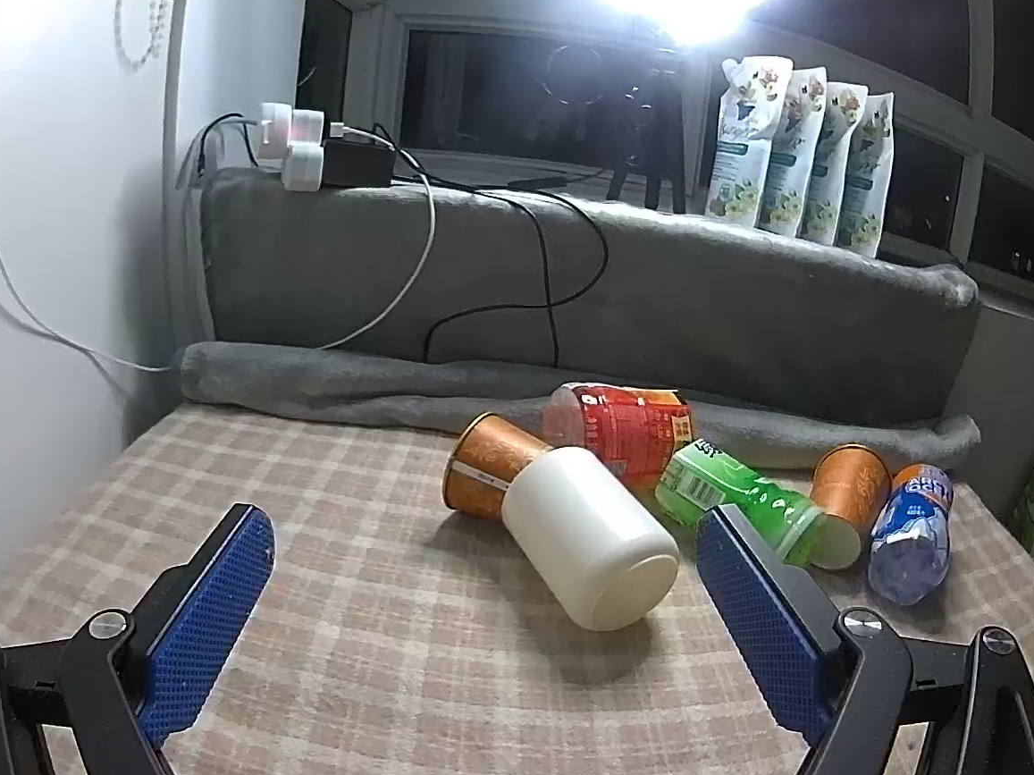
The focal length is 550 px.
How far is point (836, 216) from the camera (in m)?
0.57
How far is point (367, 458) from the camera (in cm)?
41.7
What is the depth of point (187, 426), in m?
0.42
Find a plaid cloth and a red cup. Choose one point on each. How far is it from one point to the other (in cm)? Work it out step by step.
Plaid cloth: pixel (362, 656), depth ≈ 24.6 cm
Red cup: pixel (621, 428), depth ≈ 36.3 cm
Difference across the image ≈ 18.6 cm
Depth difference = 36.3 − 24.6 = 11.7 cm
Straight-line distance = √(difference across the image² + depth difference²) = √(18.6² + 11.7²) = 22.0 cm
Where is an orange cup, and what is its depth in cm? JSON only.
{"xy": [491, 473], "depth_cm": 33.0}
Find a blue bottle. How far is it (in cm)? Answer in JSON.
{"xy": [912, 535], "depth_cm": 26.6}
